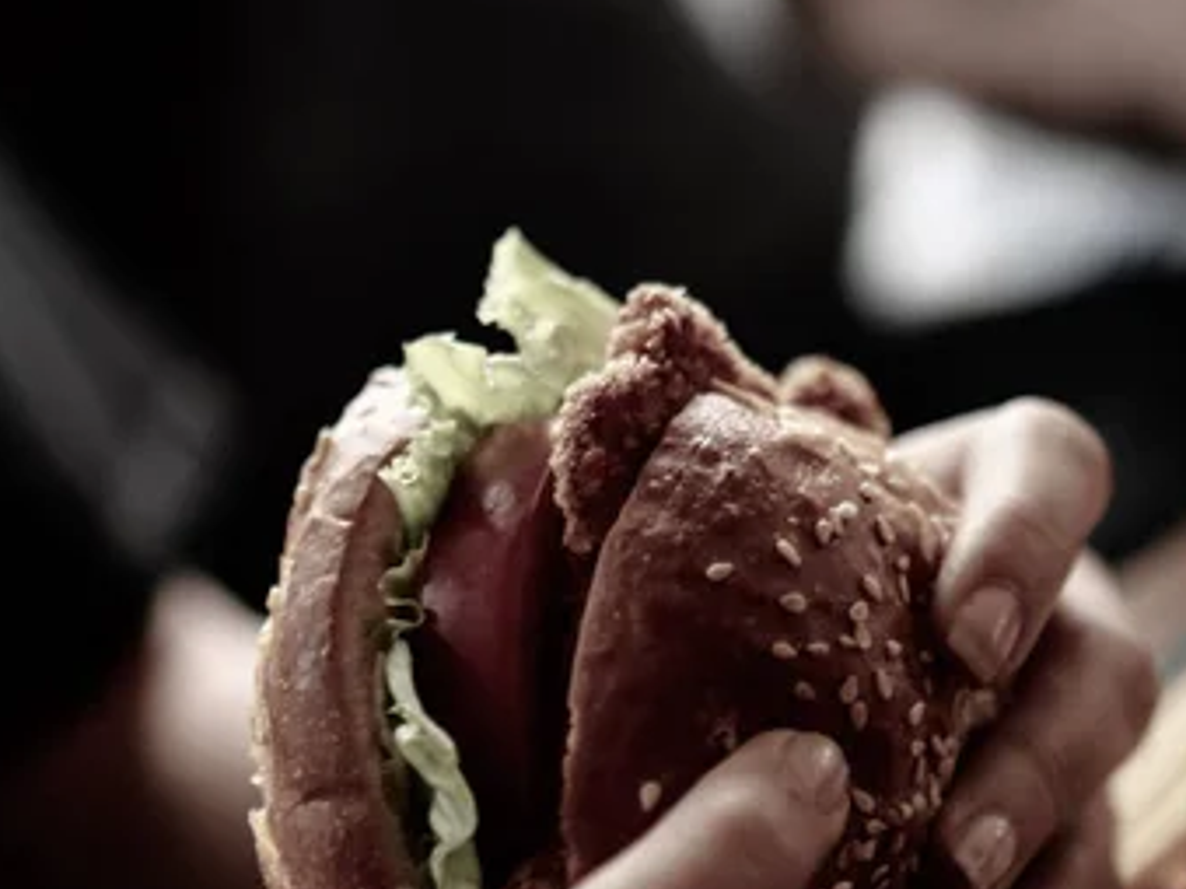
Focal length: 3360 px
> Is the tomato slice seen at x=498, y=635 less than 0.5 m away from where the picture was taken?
yes
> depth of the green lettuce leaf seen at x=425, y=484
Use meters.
I'd estimate 0.401 m.
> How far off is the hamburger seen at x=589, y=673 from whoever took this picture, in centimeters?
38.7 cm, roughly.
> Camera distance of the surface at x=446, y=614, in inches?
That's 15.6 in.
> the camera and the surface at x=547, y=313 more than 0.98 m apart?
no
